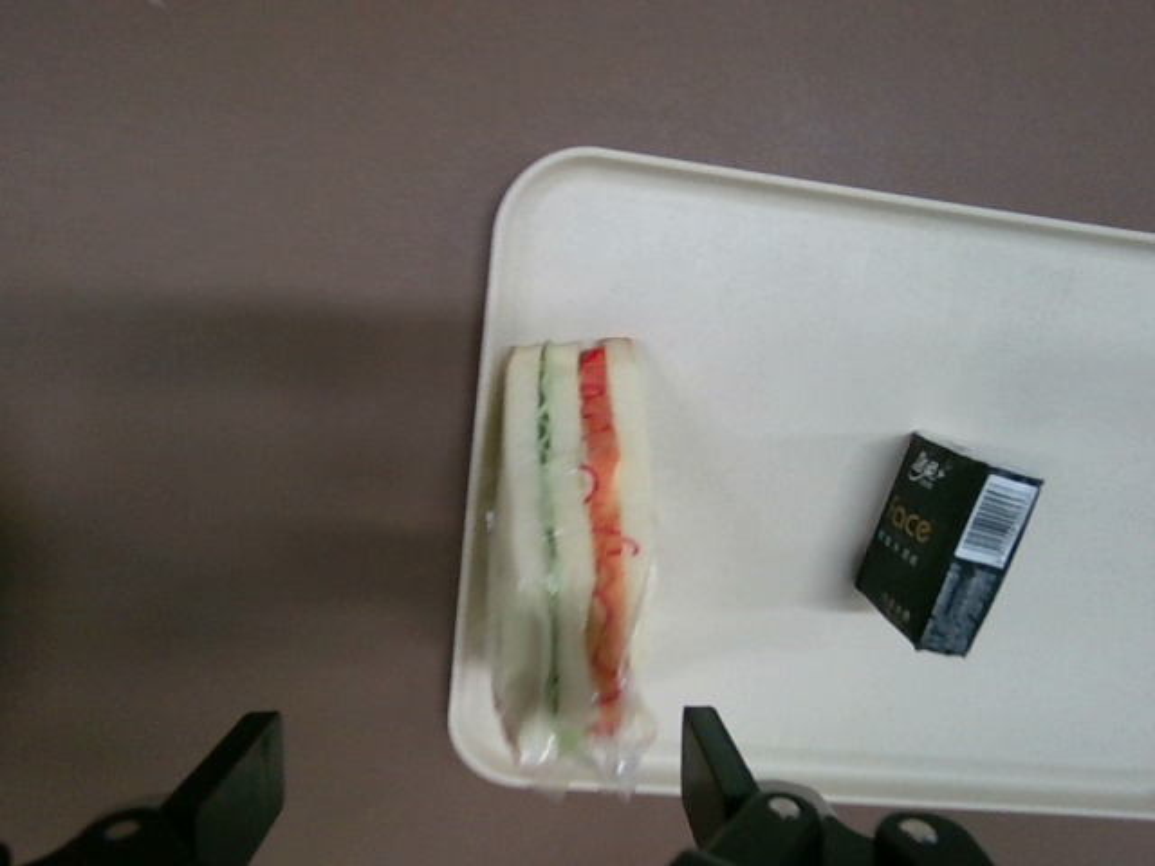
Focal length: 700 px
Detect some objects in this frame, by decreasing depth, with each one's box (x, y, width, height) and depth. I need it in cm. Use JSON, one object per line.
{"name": "white tray", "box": [449, 148, 706, 669], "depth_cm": 28.3}
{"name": "small black box", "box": [855, 433, 188, 222], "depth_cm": 25.3}
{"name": "wrapped sandwich", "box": [489, 339, 166, 449], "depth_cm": 20.1}

